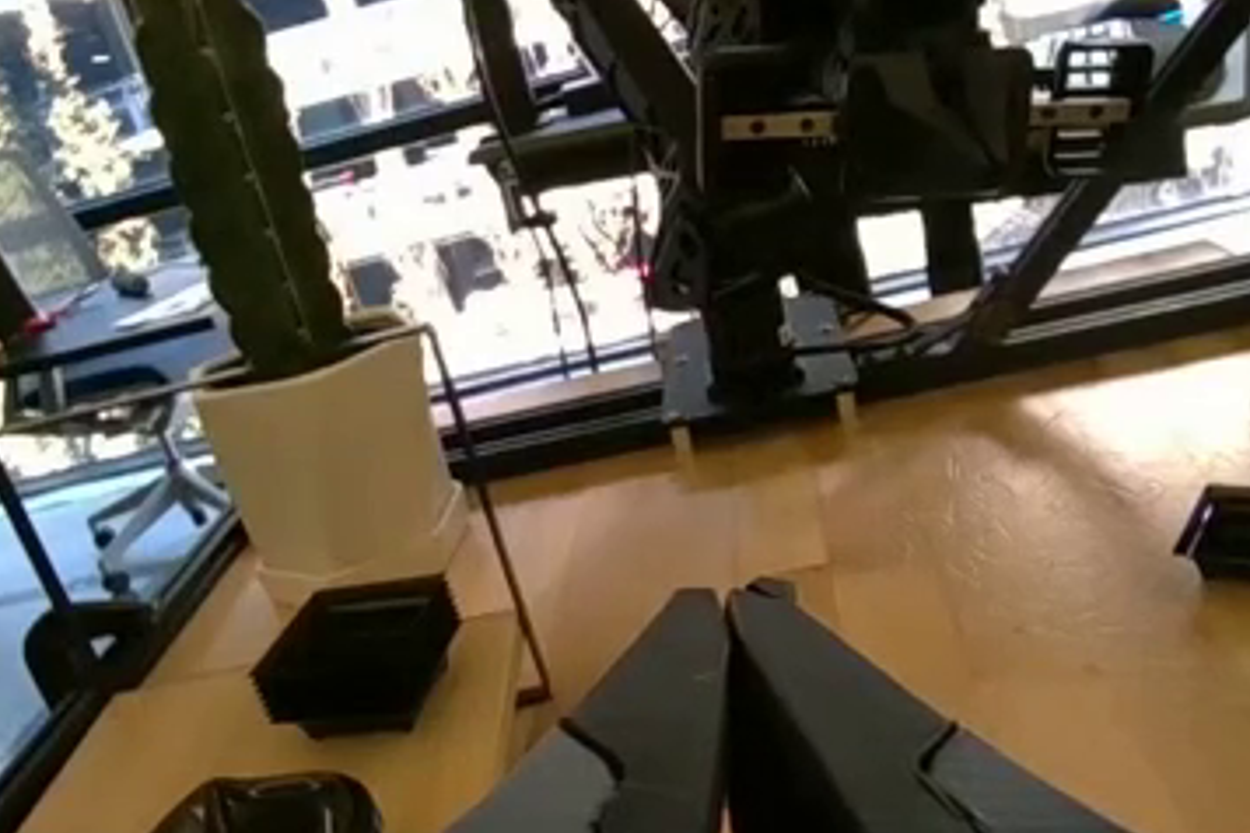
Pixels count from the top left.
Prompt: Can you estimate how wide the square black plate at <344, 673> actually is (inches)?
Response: 3.1 inches

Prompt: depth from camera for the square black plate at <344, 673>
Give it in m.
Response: 0.458 meters

